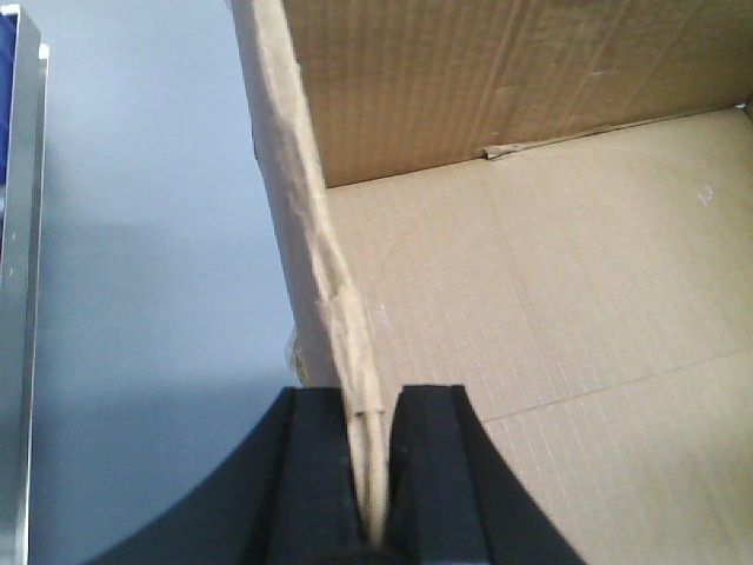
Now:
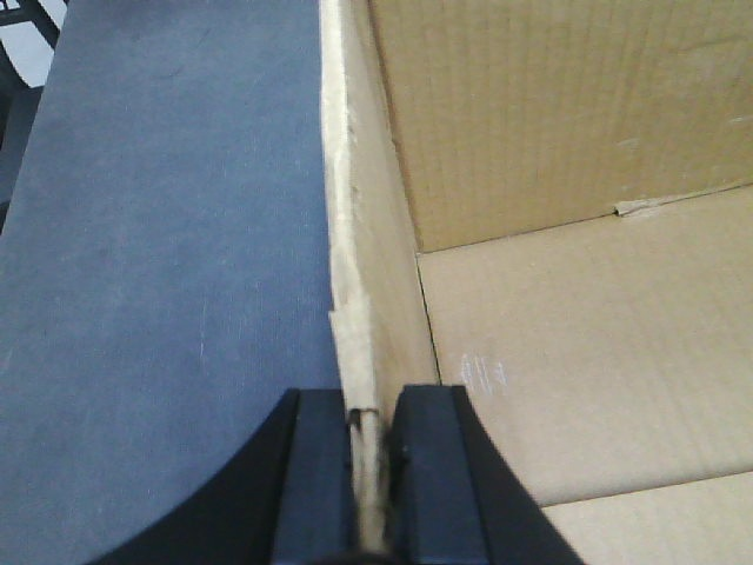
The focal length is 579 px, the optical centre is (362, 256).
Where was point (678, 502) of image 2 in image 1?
[505, 430]
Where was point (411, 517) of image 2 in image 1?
on the gripper
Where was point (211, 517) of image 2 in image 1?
on the gripper
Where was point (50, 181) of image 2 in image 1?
out of view
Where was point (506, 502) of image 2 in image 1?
on the gripper
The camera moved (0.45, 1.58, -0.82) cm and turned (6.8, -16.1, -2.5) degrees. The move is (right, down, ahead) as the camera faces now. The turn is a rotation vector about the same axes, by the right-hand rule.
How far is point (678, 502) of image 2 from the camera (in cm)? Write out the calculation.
Match in image 1: (505, 430)
Lens distortion: small
Without the rotation = (505, 430) rotated by (-6.8, 16.1, 2.5) degrees = (697, 547)
Shift in y = 547 - 502 = 45 px
Pixels from centre = 547 - 256 = 291 px
Depth = (focal length * move down - pixels from centre * move ahead) / shift = (579 * 1.58 - 291 * (-0.82)) / 45 = (914.82 - (-238.62)) / 45 = 1153.44 / 45 = 25.6 cm
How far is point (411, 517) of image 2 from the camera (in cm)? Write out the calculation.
Match in image 1: it moves with the camera, so can't triangulate
Depth ~ 7.3 cm
